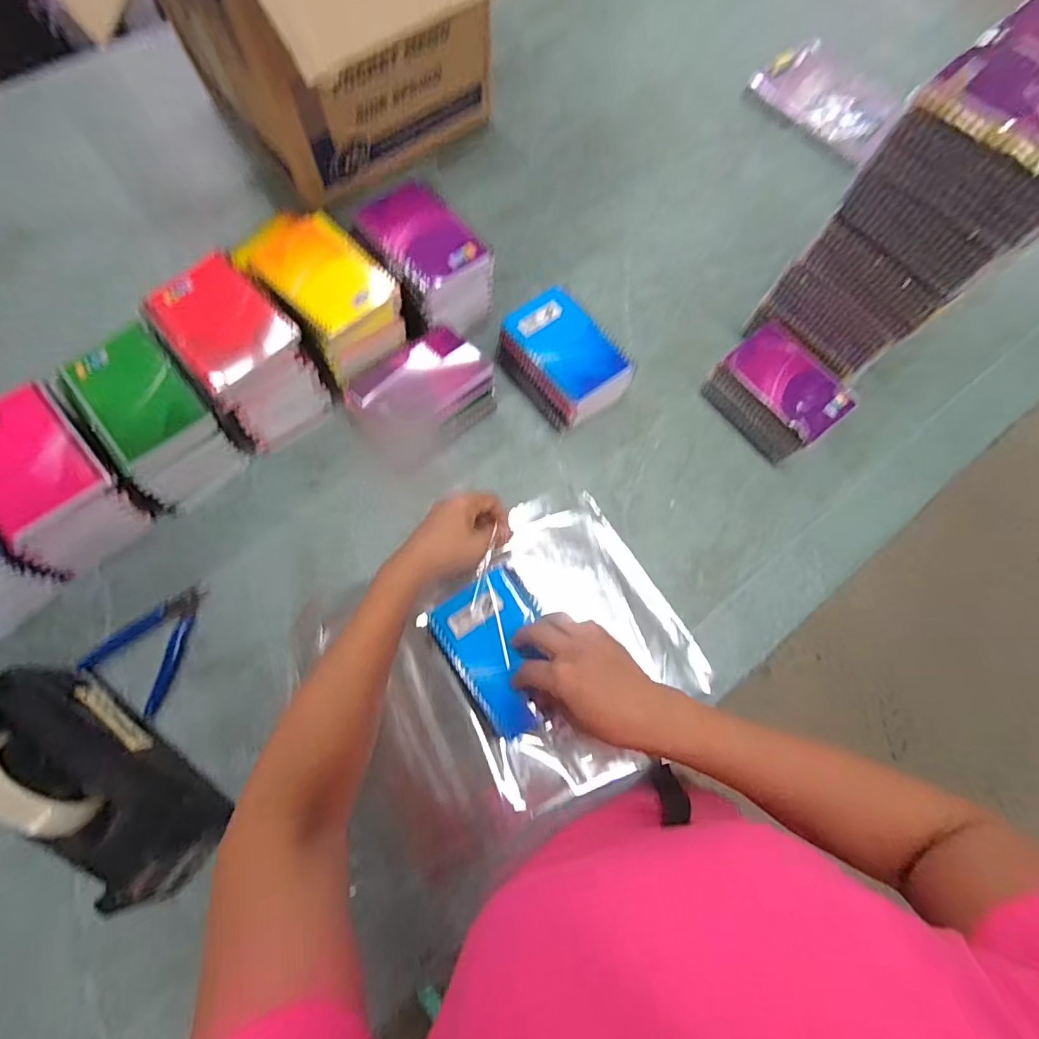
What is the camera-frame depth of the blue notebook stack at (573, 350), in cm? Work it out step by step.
Edge pixels: (516, 309), (605, 409)
Actual size across the view: about 15.1 cm
Size in the image = sqrt((605 - 516)^2 + (409 - 309)^2) = 134 px
Focal length: about 510 px
Depth = focal length * actual size / size in the image = 510 * 15.1 / 134 = 57.5 cm
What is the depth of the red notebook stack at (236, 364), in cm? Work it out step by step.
Edge pixels: (185, 270), (302, 433)
Actual size across the view: about 20.9 cm
Size in the image = sqrt((302 - 185)^2 + (433 - 270)^2) = 201 px
Depth = focal length * actual size / size in the image = 510 * 20.9 / 201 = 53.0 cm
